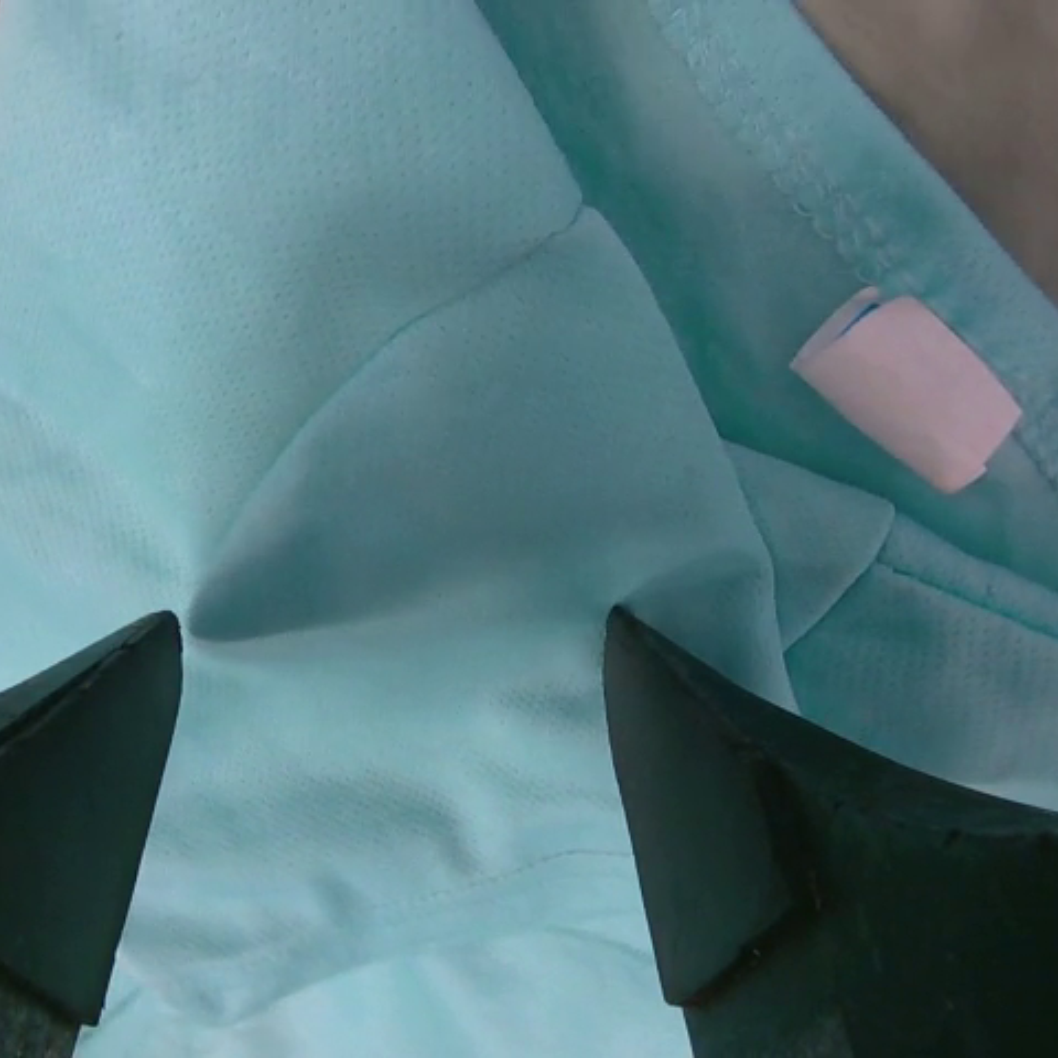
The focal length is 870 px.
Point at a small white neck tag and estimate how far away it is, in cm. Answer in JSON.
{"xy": [882, 362], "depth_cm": 11.3}
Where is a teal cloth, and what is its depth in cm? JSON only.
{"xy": [349, 331], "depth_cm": 12.4}
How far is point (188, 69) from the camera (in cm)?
11.2
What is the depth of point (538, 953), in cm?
18.3
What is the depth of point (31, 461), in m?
0.151
